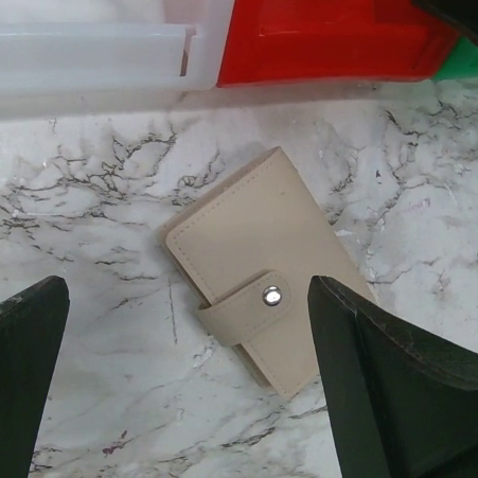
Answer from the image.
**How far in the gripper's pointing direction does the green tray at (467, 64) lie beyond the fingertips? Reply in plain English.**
The green tray lies ahead of the gripper tips, along the gripper axis, by 13.4 centimetres.

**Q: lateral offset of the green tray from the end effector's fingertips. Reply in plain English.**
Measured left/right from the fingertips, the green tray sits 14.1 centimetres right.

